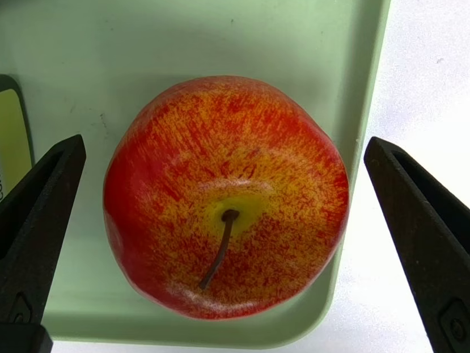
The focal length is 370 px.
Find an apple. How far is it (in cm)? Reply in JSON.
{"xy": [225, 187], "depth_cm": 9.8}
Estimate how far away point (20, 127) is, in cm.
15.2
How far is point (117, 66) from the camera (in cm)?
15.4
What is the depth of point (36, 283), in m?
0.083
